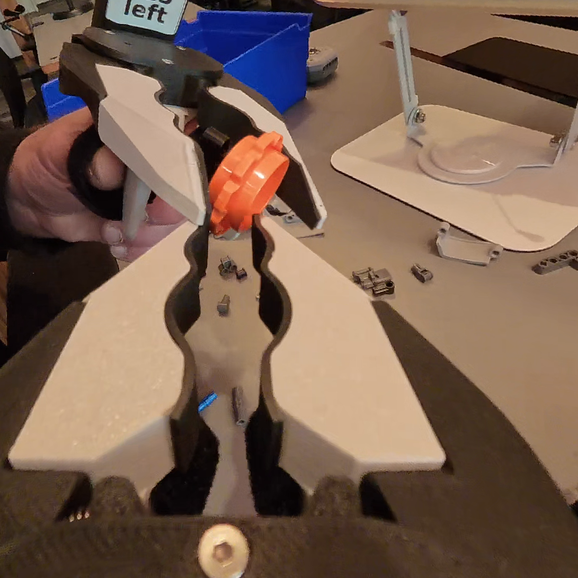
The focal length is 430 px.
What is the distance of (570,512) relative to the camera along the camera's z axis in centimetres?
6.6

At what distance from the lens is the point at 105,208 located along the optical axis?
17.8 centimetres

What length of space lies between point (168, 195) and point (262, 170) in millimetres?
30

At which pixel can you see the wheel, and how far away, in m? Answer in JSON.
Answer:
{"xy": [246, 177], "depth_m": 0.126}

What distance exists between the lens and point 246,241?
0.393 m

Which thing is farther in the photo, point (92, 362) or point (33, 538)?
point (92, 362)

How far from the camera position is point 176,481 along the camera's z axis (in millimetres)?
242

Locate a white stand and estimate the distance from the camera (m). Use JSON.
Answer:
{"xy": [491, 185], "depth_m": 0.406}

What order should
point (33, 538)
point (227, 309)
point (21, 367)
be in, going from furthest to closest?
point (227, 309) → point (21, 367) → point (33, 538)

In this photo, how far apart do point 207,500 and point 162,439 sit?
201mm

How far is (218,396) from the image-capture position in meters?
0.289

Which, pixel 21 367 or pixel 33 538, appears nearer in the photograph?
pixel 33 538

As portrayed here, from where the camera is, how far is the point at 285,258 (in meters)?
0.110

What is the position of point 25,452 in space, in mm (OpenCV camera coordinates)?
(-40, 24, 60)

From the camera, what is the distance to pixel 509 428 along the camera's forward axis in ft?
0.249

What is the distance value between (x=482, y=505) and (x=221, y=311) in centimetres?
28.3

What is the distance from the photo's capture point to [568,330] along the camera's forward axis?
11.98 inches

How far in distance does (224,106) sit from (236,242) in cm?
21.7

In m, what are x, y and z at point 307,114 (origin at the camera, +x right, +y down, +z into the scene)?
(0.017, -0.230, 0.550)
